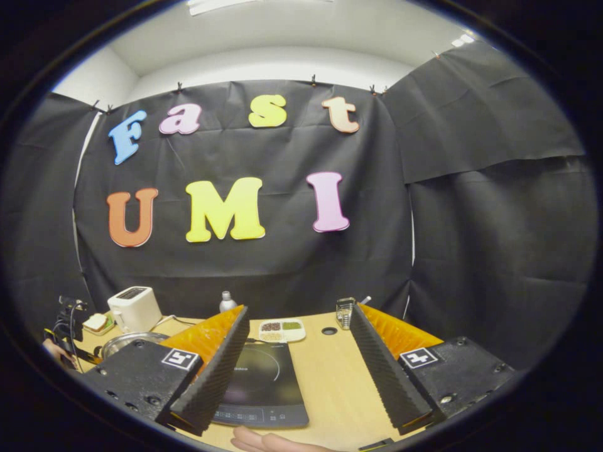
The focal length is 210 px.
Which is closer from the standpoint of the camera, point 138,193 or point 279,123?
point 138,193

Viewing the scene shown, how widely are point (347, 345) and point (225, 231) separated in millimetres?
715

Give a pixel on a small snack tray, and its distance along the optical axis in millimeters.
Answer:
[281,331], 618 millimeters

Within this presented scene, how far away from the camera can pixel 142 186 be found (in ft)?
2.392

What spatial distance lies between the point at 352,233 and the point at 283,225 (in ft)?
1.049

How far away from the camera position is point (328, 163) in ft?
3.078

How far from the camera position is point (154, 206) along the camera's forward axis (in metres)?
0.753

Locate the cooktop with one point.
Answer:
[264,383]

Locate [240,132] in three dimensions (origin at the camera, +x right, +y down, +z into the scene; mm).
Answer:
(-309, -548, 904)

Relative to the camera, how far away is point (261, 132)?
3.026 ft

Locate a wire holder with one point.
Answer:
(344,309)

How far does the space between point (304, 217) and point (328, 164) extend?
1.064ft

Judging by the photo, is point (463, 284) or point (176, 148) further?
point (176, 148)

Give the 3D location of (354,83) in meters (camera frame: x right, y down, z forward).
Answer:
(0.379, -1.141, 1.039)

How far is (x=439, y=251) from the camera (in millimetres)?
744

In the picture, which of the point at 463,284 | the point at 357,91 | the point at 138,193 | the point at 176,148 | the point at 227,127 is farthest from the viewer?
the point at 357,91

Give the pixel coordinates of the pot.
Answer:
(128,338)

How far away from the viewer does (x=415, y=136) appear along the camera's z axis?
820 mm

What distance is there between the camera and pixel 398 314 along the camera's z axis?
2.996 ft

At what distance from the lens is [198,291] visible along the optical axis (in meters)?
0.798

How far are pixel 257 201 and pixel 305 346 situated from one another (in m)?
0.695
